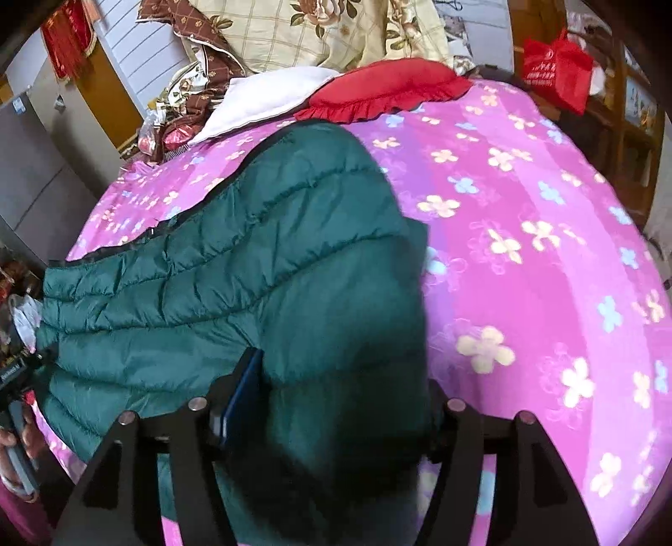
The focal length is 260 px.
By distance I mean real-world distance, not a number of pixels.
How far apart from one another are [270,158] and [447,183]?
225 mm

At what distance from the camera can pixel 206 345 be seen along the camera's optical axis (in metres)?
0.125

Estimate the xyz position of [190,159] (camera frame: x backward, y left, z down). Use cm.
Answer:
(-58.3, 37.4, -35.2)

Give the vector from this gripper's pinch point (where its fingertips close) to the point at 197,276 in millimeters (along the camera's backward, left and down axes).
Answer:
(-24, 84, -43)

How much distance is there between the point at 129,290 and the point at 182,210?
0.308 metres

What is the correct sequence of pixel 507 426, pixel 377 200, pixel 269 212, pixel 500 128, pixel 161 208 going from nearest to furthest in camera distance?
pixel 507 426, pixel 377 200, pixel 269 212, pixel 500 128, pixel 161 208

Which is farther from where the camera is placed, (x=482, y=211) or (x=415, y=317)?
(x=482, y=211)

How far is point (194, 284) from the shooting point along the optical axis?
150 millimetres

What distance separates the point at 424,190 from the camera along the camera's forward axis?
27.4 cm

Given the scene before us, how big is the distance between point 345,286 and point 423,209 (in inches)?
7.76

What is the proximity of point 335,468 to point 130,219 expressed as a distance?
706 millimetres

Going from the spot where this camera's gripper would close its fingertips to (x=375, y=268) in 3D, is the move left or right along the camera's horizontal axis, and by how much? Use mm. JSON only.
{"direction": "right", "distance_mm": 20}

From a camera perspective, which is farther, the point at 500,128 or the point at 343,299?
the point at 500,128

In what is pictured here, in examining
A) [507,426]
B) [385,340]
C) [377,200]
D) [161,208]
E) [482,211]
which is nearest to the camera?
[507,426]

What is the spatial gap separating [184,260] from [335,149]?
0.128 meters

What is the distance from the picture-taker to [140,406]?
0.376ft

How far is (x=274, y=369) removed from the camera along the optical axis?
10.6cm

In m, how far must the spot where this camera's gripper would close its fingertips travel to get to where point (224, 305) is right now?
0.064

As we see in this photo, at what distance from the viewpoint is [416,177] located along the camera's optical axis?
11.39 inches

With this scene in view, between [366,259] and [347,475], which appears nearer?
[347,475]

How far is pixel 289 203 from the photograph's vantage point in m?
0.135

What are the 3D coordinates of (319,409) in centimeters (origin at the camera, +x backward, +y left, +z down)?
(-8.7, 0.2, 4.4)

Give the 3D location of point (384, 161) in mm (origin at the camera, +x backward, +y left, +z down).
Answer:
(-324, -83, -176)

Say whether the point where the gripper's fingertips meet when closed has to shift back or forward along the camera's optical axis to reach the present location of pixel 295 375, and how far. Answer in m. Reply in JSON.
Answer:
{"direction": "back", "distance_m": 0.030}

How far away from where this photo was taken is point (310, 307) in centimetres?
10.9

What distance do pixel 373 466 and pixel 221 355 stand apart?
0.089 meters

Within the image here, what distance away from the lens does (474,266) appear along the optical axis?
0.203 m
